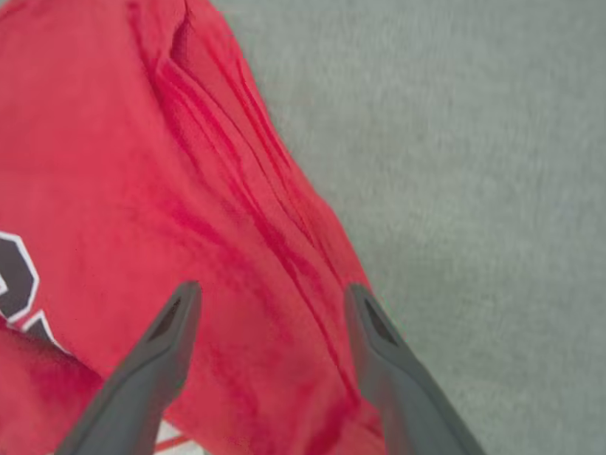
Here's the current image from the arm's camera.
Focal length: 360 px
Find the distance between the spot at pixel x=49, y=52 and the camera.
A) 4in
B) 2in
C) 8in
C)
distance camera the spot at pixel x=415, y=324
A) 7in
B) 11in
A)
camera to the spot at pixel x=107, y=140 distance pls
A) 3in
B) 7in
B)
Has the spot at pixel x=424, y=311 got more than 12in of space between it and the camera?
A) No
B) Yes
A)
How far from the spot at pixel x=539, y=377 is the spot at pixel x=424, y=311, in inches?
2in
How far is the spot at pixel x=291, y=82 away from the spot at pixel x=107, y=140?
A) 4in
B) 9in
A)
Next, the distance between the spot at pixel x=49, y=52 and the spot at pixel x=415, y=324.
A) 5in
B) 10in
B)
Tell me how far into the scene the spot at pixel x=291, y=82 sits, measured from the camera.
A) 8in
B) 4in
A)
